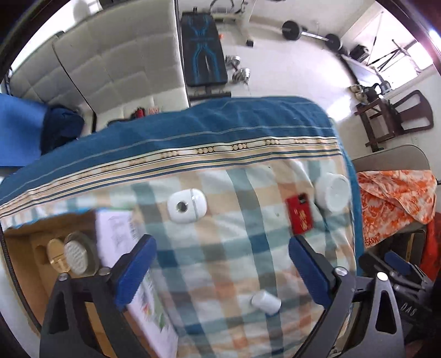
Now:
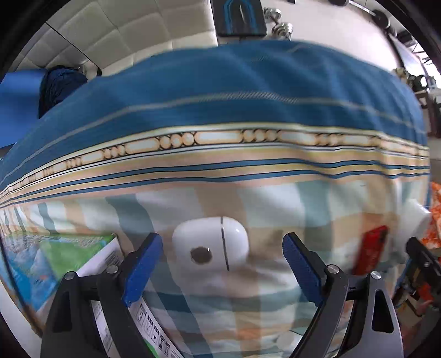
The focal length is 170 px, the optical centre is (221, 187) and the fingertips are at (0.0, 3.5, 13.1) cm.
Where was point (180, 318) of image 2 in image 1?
[171, 275]
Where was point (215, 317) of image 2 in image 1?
[195, 270]
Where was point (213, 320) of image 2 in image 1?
[194, 274]
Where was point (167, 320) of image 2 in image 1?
[161, 281]
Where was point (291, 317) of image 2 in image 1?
[254, 271]
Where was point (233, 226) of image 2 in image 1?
[197, 193]
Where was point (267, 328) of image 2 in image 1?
[238, 283]
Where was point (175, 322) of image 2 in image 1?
[167, 281]
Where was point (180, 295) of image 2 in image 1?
[170, 250]
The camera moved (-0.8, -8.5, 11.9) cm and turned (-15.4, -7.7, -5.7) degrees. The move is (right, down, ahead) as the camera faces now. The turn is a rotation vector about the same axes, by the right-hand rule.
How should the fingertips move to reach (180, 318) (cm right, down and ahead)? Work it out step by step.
In image 1: (171, 275)
Lens distortion: too large to triangulate
Estimated depth: about 14.5 cm
Right of the camera: about -4.6 cm
Down from the camera: about 14.8 cm
From the fingertips = (right, down, depth) - fingertips = (-4.6, 14.8, 14.5) - (0.0, 3.5, 13.1) = (-4.6, 11.3, 1.4) cm
Between the fingers? no
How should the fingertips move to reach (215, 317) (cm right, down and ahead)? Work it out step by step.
In image 1: (195, 270)
Lens distortion: too large to triangulate
Estimated depth: about 14.4 cm
Right of the camera: about -0.7 cm
Down from the camera: about 14.1 cm
From the fingertips = (right, down, depth) - fingertips = (-0.7, 14.1, 14.4) - (0.0, 3.5, 13.1) = (-0.7, 10.6, 1.3) cm
Between the fingers? no
